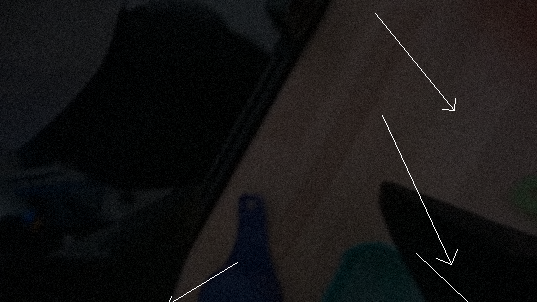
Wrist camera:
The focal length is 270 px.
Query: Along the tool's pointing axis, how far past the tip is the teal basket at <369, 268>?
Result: About 8.9 centimeters
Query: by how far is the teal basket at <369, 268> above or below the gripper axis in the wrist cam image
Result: Down 12.3 centimeters
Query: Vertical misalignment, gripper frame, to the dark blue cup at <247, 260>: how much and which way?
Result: Down 14.5 centimeters
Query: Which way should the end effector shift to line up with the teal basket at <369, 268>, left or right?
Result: Right
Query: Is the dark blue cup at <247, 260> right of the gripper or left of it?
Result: Left
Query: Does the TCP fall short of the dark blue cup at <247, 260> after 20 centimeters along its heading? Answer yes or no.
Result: No
